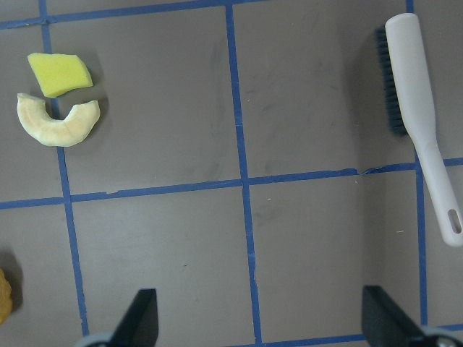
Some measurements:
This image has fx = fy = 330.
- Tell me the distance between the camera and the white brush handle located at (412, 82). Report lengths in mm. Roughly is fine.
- 391 millimeters
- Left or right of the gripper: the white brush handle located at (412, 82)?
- right
